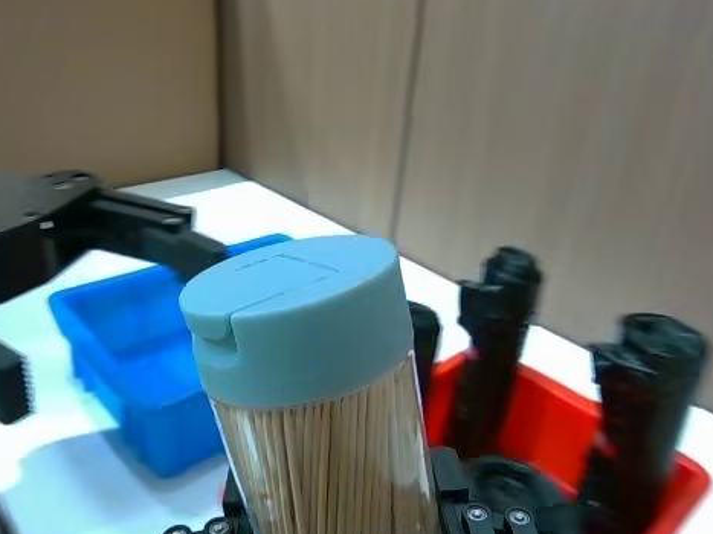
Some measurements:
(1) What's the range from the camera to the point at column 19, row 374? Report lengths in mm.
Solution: Approximately 136 millimeters.
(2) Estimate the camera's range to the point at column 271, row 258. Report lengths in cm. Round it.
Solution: Estimated at 13 centimeters.
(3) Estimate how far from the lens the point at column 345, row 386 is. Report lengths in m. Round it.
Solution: It's 0.11 meters away.
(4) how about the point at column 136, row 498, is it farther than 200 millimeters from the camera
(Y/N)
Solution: Y
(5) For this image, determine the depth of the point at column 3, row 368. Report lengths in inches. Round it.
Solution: Roughly 5 inches from the viewpoint.
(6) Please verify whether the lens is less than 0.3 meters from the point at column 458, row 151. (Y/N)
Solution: N
